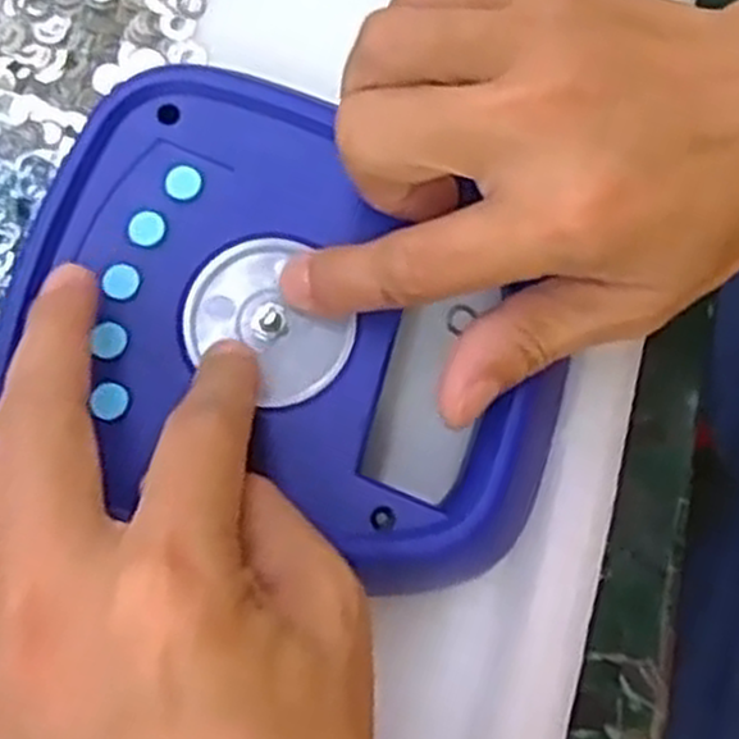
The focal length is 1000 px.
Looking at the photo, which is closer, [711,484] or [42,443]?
[42,443]

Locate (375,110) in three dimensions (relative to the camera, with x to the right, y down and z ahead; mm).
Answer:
(2, -70, 265)

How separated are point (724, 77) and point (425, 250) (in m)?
0.100

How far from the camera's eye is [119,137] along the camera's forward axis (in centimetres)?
32.2

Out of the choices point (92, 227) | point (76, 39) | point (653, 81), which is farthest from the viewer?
point (76, 39)

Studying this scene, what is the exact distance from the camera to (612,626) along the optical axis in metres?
0.358

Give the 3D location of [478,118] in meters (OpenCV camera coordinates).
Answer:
(0.029, -0.067, 0.259)

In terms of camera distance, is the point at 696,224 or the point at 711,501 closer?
the point at 696,224

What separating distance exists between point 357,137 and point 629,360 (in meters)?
0.122

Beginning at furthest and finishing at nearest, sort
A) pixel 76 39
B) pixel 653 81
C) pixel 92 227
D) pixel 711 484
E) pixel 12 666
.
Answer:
pixel 711 484 → pixel 76 39 → pixel 92 227 → pixel 653 81 → pixel 12 666

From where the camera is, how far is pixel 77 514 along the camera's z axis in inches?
9.61

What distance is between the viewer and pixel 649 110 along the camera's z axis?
0.858 ft

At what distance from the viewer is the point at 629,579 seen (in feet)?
1.180

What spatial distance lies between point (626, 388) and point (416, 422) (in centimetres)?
7.1

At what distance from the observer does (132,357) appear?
31.2cm

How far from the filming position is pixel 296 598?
259 mm

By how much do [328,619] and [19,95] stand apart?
217mm

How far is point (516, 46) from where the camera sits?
26.1 cm

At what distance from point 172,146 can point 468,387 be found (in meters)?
0.123

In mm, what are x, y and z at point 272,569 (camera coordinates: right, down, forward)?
(-24, 49, 263)

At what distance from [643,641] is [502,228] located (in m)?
0.171

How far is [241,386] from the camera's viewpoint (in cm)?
28.5

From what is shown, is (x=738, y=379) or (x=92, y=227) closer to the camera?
(x=92, y=227)
